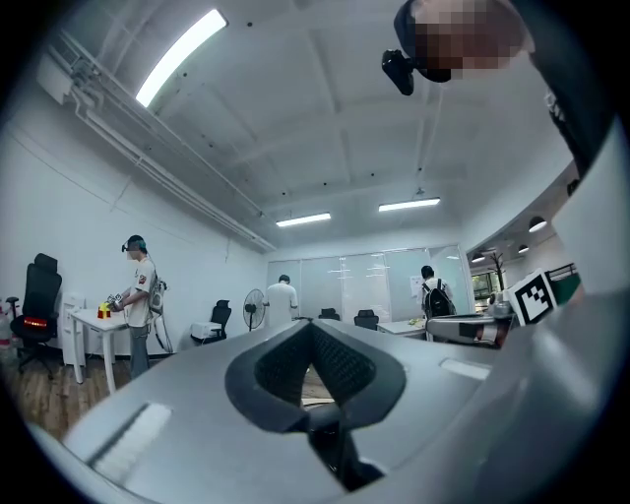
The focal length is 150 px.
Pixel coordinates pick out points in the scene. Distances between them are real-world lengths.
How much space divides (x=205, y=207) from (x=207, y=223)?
695mm

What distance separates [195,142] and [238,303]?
3840mm

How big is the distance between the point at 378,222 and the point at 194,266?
462.1 centimetres

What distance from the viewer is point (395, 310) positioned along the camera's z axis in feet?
10.241

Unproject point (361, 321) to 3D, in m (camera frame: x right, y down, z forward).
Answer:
(1.096, 1.558, 2.958)

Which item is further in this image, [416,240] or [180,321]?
[416,240]

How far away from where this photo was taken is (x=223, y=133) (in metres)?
2.076

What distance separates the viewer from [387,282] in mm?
3413

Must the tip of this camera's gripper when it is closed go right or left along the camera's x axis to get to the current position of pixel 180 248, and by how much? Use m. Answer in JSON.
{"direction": "left", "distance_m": 2.504}

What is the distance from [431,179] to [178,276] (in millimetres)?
5828

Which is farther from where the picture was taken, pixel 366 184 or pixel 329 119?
pixel 366 184

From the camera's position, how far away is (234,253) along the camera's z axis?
3.665 metres

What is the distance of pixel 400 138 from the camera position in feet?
7.160

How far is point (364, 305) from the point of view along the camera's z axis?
340.6 centimetres

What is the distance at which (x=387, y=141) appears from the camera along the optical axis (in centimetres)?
228.8

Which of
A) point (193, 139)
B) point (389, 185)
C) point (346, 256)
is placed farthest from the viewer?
point (346, 256)

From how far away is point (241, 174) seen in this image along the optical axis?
10.112 ft

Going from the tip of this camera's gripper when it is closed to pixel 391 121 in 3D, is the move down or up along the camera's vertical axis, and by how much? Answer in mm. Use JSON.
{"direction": "up", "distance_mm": 2300}

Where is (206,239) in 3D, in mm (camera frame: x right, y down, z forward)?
(-2330, -231, 2884)

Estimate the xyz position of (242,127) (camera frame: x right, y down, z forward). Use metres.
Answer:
(-1.221, -2.184, 2.045)

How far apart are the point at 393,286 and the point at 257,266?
3896mm

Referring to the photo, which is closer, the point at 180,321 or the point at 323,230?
the point at 180,321

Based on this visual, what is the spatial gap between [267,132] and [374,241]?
3.558m

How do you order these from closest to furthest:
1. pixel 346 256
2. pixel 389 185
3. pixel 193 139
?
pixel 193 139
pixel 389 185
pixel 346 256

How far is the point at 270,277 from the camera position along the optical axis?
4.523 m

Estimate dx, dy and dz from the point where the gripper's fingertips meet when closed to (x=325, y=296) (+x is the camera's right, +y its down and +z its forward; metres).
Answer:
(0.356, 1.177, 3.672)

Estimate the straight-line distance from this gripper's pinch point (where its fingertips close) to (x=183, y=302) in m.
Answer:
3.319
